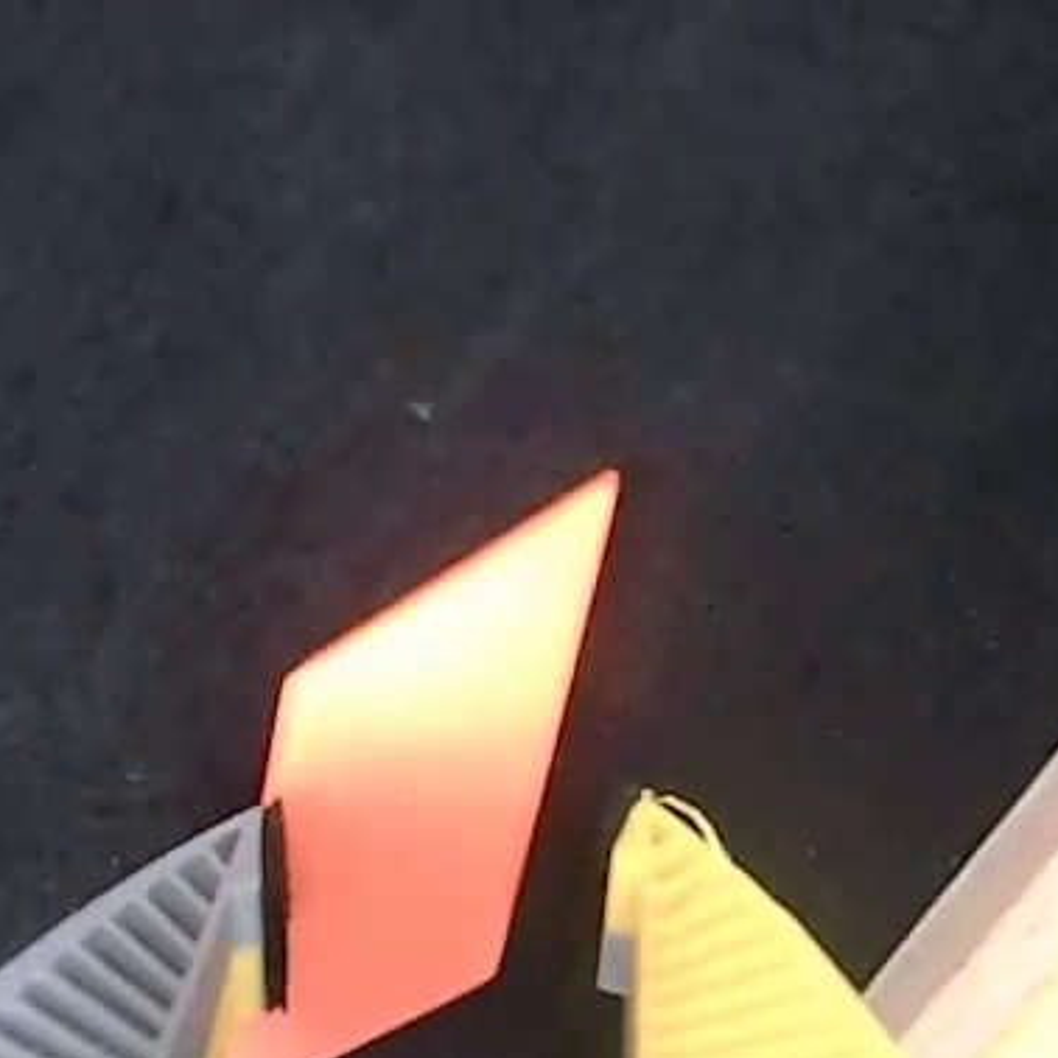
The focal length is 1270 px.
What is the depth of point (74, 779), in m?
0.119
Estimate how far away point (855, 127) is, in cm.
10.9
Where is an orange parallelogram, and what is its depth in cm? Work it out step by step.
Location: (418, 729)
Edge pixels: (272, 752), (535, 818)
Apparent size = √((535 − 272)² + (818 − 752)²) = 271 px
Real size ≈ 2.6 cm
Depth = focal length × real size ÷ apparent size = 1270 × 2.6 ÷ 271 = 12.2 cm
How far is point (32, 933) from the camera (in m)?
0.123
